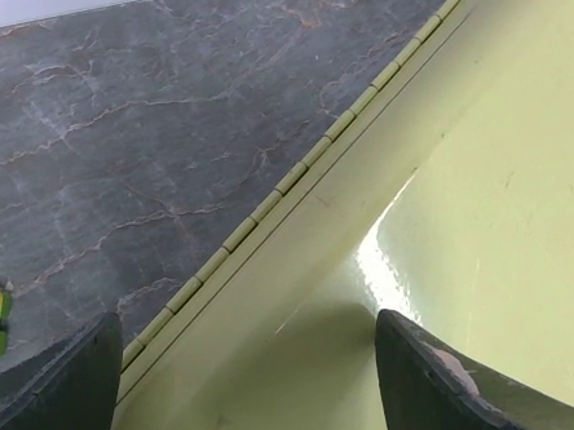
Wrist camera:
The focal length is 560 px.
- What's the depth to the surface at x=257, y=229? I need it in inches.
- 6.5 in
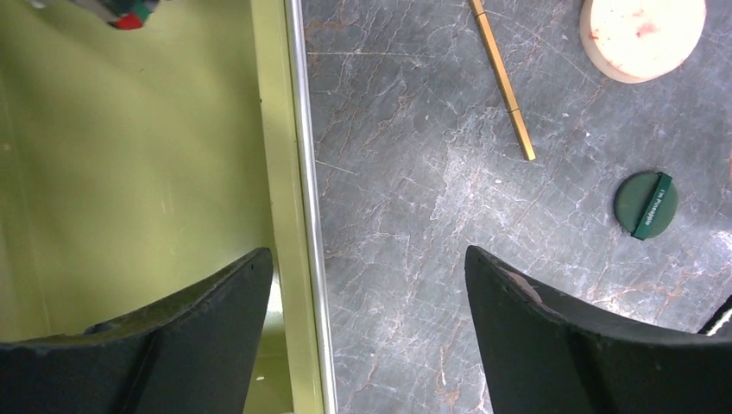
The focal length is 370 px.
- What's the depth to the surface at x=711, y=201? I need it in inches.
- 12.0 in
